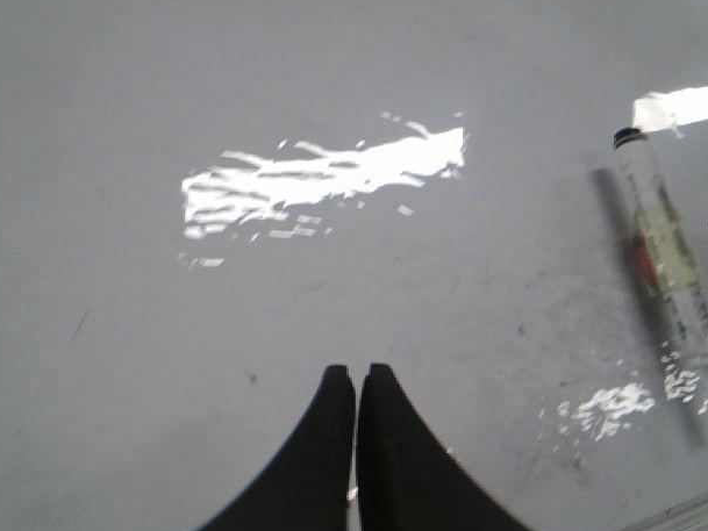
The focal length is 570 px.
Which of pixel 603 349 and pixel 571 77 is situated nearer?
pixel 603 349

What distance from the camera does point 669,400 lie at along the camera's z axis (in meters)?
0.254

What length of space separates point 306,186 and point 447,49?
11.6 centimetres

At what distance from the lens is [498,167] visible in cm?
27.6

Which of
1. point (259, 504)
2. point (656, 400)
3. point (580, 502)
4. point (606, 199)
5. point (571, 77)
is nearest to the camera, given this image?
point (259, 504)

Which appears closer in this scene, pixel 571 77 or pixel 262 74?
pixel 262 74

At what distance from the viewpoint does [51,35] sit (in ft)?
0.779

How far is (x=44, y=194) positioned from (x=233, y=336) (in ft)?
0.287

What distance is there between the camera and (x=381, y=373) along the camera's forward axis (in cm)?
11.0

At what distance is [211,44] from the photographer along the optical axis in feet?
0.840

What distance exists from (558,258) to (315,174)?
119 mm

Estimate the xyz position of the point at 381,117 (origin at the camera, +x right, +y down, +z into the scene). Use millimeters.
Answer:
(13, -70, 268)

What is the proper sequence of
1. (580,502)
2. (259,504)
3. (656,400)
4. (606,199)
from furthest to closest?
(606,199), (656,400), (580,502), (259,504)

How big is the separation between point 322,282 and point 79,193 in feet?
0.322

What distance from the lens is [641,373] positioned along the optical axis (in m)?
0.255

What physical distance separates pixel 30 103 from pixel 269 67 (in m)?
0.098

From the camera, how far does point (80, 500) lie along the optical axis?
0.186 meters

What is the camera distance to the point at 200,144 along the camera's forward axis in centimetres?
23.8

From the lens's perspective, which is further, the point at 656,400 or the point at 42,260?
the point at 656,400

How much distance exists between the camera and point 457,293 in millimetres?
246

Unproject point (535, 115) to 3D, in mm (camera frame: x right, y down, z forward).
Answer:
(94, -78, 295)

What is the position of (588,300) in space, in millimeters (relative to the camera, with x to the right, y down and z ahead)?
(107, 16, 262)
